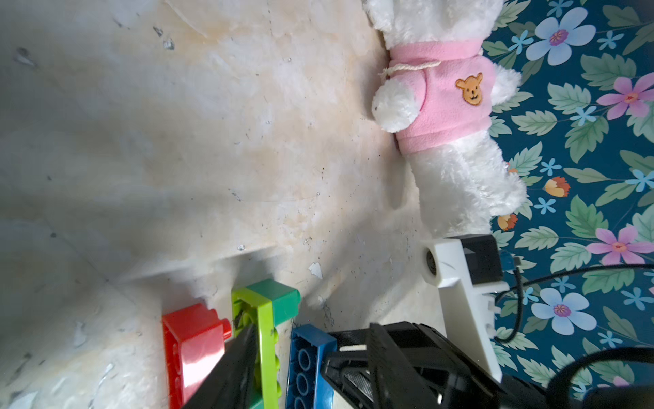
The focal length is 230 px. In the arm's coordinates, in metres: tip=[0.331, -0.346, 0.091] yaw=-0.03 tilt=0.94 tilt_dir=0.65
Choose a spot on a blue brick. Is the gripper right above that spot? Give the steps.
Blue brick: at (310, 392)
Where the gripper would land: (253, 306)
Offset right in the image ≈ 0.051 m
Offset up in the image ≈ -0.070 m
Image right, in the arm's axes = (cos(yaw), sin(yaw)) = (cos(-0.03), sin(-0.03)) = (1.000, -0.030)
Image up, in the arm's axes = (-sin(yaw), cos(yaw)) = (0.030, 1.000)
Move = offset right × image right + offset up × image up = 0.051 × (1.000, -0.030) + (-0.070) × (0.030, 1.000) = (0.049, -0.072) m
Goal = tip + move = (0.331, -0.346) + (0.049, -0.072) = (0.380, -0.418) m
Length of the move = √(0.049² + (-0.072)²) = 0.087 m
Lined up (within 0.02 m)? 0.087 ≥ 0.02, so no
